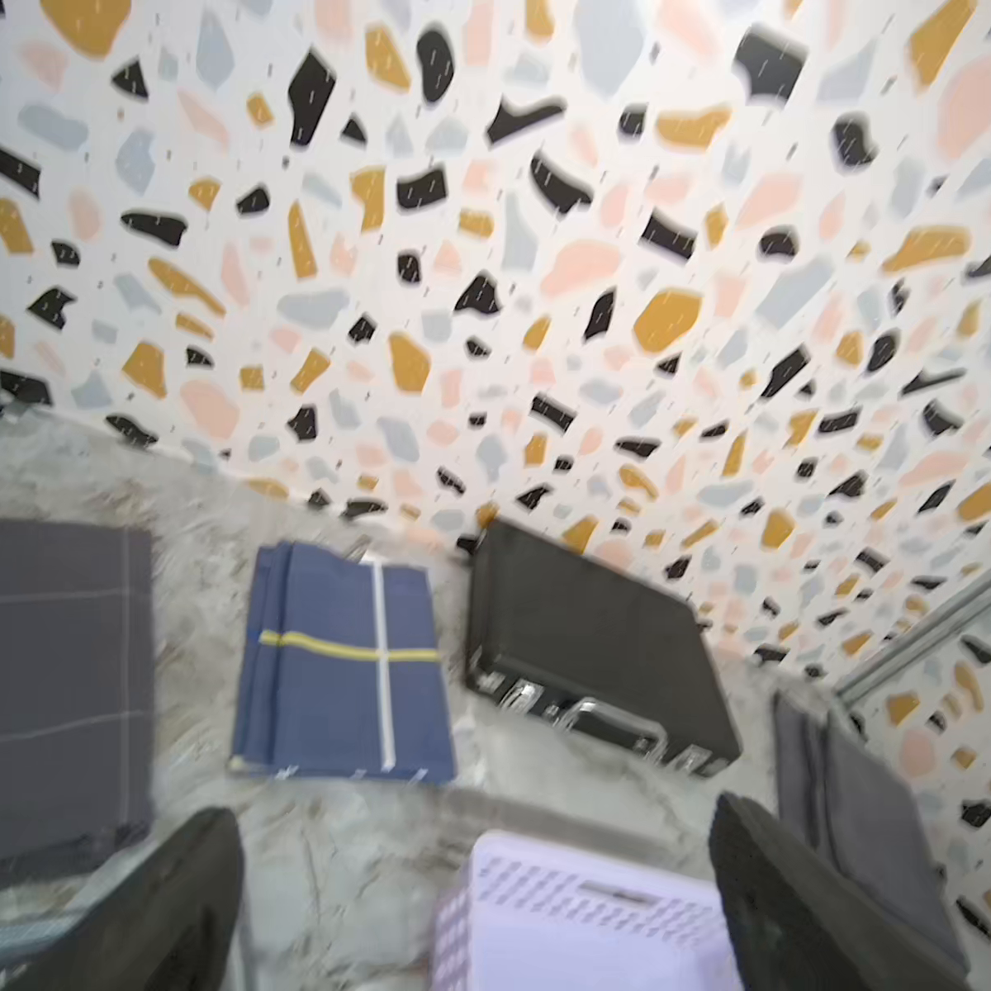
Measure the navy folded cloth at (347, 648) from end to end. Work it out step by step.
Physical size ≈ 19.2 cm
Endpoints: (342, 777), (352, 559)
Apparent size = √((352 - 342)² + (777 - 559)²) = 218 px
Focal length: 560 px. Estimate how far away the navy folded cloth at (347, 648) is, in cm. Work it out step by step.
Distance from the camera = focal length × physical size / apparent size = 560 × 19.2 / 218 = 49.3 cm
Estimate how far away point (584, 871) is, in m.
0.373
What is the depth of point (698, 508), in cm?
66.4
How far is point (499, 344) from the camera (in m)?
0.528
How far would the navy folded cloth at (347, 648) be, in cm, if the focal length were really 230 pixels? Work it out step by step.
Distance from the camera = focal length × physical size / apparent size = 230 × 19.2 / 218 = 20.3 cm
